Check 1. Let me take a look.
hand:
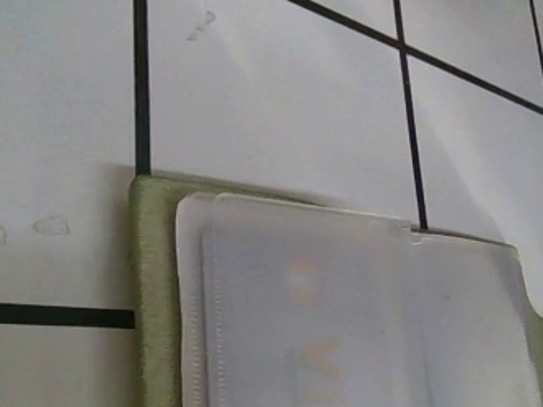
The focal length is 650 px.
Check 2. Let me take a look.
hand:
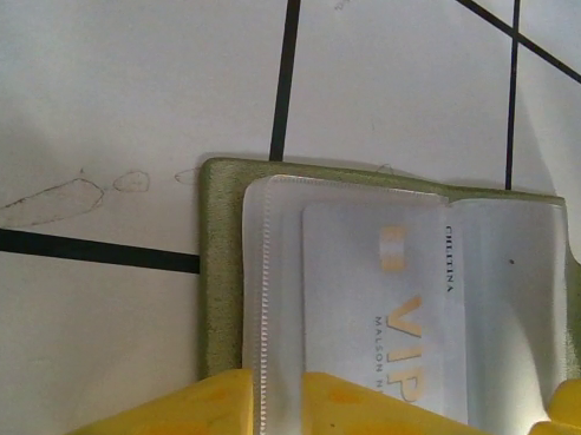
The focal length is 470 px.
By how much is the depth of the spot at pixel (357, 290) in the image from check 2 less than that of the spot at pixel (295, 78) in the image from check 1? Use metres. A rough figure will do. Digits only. 0.08
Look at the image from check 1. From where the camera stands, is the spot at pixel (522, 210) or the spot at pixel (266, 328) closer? spot at pixel (266, 328)
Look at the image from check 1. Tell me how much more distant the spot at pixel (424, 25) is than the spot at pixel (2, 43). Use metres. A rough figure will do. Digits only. 0.10
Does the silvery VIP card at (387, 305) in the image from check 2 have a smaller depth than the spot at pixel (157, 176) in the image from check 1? Yep
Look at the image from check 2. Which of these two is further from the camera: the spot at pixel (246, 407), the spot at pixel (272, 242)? spot at pixel (272, 242)
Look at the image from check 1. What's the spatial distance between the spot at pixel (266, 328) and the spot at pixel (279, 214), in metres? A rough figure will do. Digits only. 0.03
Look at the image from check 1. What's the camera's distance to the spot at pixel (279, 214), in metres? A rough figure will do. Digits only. 0.15
